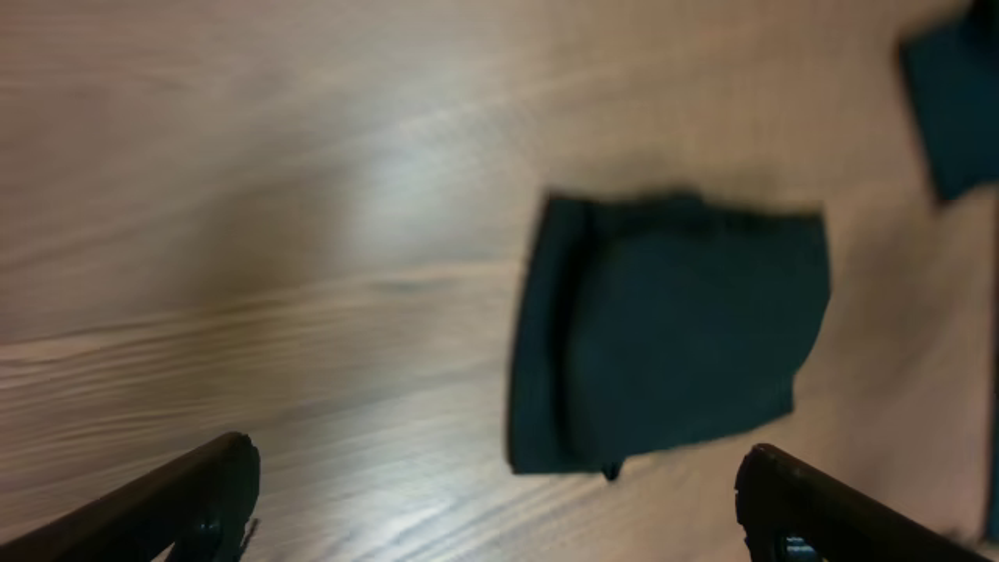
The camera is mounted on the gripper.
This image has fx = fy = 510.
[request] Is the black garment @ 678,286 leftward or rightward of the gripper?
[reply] right
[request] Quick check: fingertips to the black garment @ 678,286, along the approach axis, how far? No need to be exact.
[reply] about 225 millimeters
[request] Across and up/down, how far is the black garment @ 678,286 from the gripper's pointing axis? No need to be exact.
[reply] 116 millimeters right; 76 millimeters down
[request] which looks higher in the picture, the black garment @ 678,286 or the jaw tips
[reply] the black garment @ 678,286
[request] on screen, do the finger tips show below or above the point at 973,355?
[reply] below
